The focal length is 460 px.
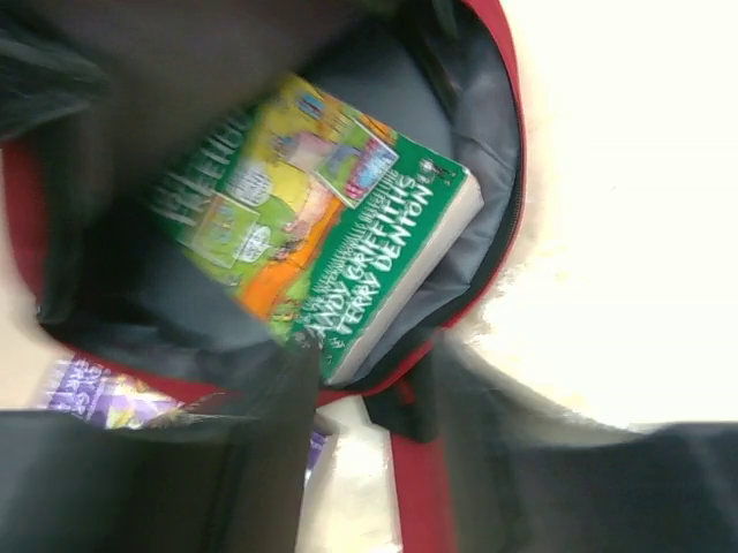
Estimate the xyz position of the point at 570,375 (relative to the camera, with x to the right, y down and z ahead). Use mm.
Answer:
(105, 50, 247)

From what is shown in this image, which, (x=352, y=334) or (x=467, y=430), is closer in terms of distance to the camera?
(x=467, y=430)

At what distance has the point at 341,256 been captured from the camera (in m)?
0.237

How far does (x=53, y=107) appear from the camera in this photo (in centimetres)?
15.4

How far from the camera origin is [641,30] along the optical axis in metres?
0.272

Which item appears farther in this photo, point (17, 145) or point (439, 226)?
point (439, 226)

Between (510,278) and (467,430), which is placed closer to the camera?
(467,430)

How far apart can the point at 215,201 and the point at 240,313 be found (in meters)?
0.070

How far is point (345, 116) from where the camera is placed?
25.1cm

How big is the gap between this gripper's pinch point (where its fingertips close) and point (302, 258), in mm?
110

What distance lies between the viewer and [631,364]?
241 mm

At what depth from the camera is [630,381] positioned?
0.786ft

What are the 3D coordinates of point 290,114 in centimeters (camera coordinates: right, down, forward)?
(-5.1, -9.8, 26.2)

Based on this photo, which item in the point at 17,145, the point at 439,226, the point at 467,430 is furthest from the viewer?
the point at 439,226

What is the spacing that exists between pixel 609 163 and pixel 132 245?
0.293 m

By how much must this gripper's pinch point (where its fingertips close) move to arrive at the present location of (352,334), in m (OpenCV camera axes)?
(-0.012, 0.008, 0.080)

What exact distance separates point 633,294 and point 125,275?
0.297 metres

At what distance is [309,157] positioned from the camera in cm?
25.5

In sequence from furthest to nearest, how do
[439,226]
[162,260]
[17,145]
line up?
[162,260] → [439,226] → [17,145]

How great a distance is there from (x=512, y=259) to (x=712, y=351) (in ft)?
0.367

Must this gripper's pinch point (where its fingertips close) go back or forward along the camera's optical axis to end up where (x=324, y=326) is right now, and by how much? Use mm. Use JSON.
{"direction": "forward", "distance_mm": 86}

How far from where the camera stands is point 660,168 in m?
0.255

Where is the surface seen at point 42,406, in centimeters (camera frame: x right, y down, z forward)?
(-24.6, 9.0, 32.8)

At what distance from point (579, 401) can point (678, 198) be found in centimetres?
12.6

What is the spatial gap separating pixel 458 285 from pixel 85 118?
7.29 inches

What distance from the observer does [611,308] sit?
248 mm

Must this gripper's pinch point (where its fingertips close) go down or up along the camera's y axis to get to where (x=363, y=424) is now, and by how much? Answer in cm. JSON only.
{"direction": "down", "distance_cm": 6.5}
